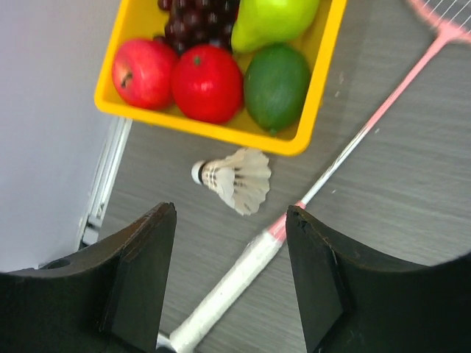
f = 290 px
Determine if the end effector, advanced 30 cm along its pointing direction, would still be short of the shuttlecock. Yes or no? No
teleop check: sideways distance from claw to the shuttlecock? Report lengths in cm. Estimate: 0.8 cm right.
